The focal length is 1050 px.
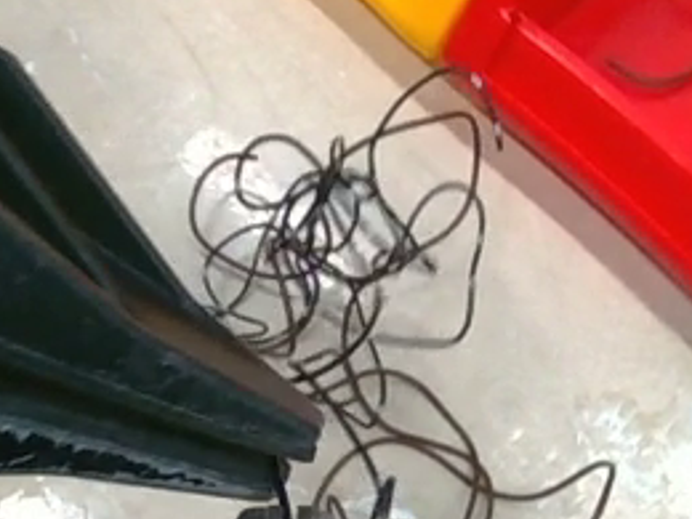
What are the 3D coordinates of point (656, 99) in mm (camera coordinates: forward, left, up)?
(349, -99, 50)

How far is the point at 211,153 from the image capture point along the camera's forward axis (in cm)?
35.7

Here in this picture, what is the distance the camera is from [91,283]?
0.407 ft

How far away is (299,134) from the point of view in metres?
0.357

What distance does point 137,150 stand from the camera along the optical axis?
1.177 ft

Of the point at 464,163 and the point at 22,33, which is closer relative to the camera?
the point at 464,163

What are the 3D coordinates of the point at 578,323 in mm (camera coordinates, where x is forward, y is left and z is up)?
(331, -73, -20)

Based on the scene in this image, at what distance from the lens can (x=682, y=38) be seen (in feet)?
1.165

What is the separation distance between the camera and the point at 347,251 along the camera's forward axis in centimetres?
34.3

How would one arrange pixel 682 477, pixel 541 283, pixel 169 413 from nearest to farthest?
pixel 169 413 → pixel 682 477 → pixel 541 283

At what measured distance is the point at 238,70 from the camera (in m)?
0.366

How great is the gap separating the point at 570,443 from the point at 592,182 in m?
0.078

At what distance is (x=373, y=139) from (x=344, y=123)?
11 mm

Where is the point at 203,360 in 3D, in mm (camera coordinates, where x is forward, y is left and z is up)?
(137, 19, -13)

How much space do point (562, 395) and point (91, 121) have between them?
0.182 m

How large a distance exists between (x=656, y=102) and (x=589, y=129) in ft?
0.167

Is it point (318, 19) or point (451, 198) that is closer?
point (451, 198)

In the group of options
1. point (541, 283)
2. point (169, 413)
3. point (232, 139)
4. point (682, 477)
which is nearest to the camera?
point (169, 413)

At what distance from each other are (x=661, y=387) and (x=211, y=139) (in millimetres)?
166

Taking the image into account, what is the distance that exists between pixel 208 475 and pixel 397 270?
20.0cm

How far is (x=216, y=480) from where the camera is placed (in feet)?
0.481

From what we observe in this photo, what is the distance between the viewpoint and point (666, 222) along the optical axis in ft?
0.998

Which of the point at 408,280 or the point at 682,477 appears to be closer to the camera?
the point at 682,477
